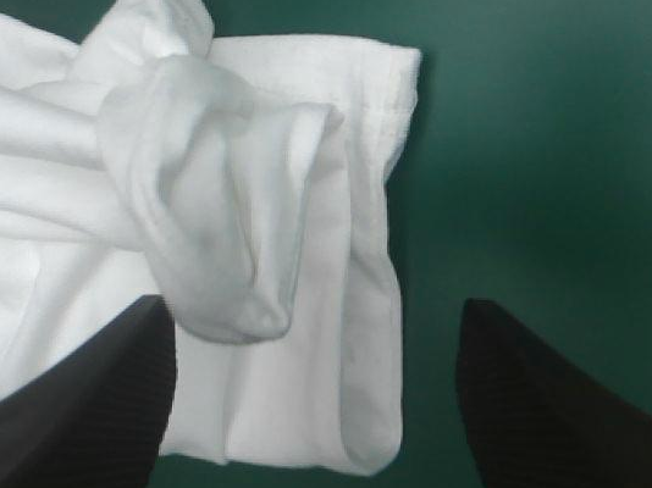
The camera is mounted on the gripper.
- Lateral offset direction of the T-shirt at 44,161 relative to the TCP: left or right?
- Left.
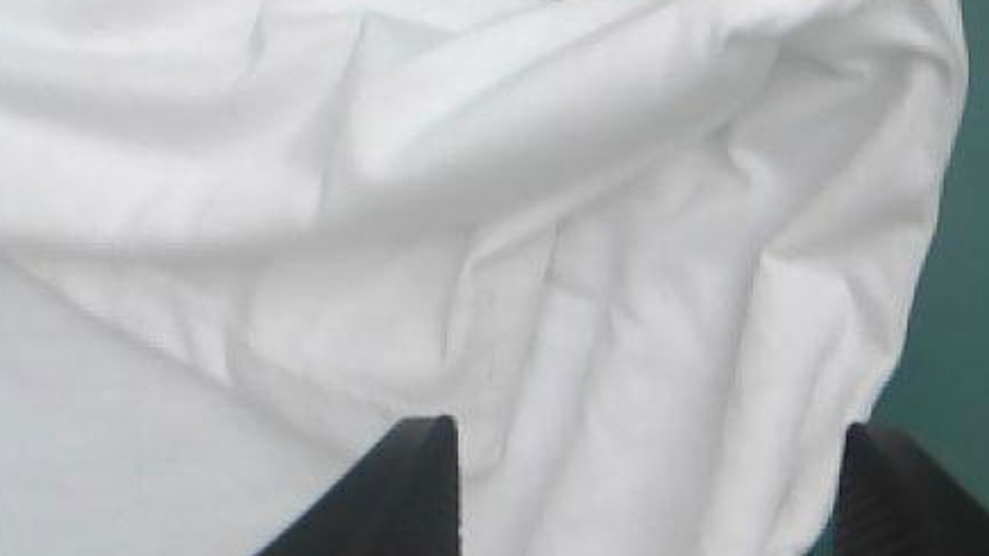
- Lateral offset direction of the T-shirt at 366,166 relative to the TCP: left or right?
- Left.
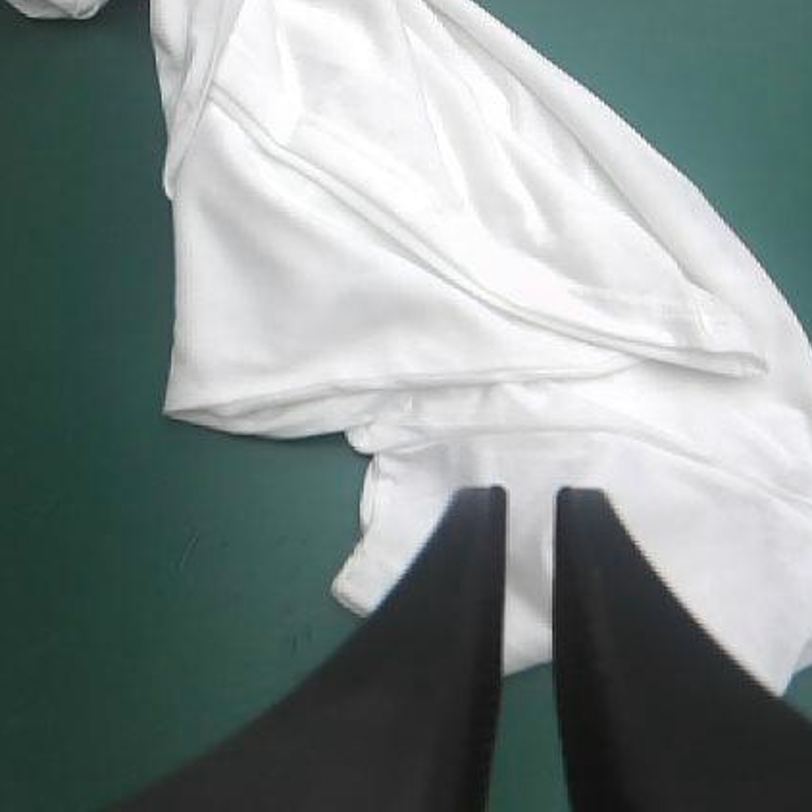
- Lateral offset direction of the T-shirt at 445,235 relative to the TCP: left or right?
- Left.
